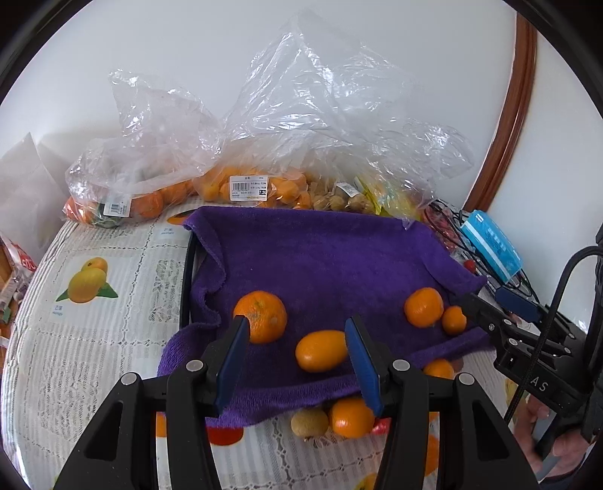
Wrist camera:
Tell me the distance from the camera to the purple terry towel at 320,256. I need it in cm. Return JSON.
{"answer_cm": 27.4}
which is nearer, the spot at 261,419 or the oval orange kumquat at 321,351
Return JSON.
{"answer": "spot at 261,419"}
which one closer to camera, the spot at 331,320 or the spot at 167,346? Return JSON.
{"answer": "spot at 167,346"}
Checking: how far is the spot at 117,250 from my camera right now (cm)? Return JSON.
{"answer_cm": 21.3}
